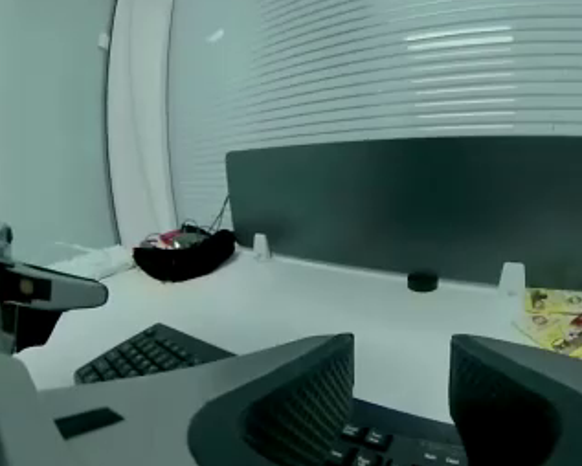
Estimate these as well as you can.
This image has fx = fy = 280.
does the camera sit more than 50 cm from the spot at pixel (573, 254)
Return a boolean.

False

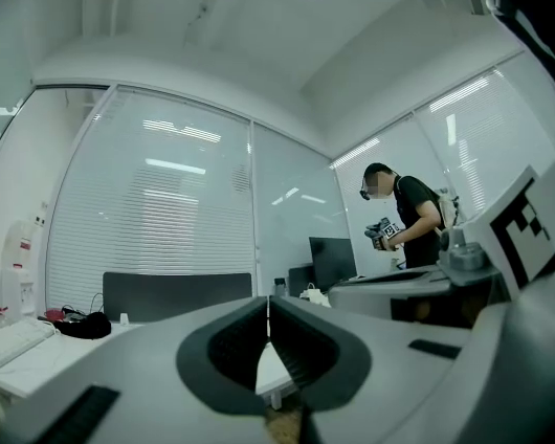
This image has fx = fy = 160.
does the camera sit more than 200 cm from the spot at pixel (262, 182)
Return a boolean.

False

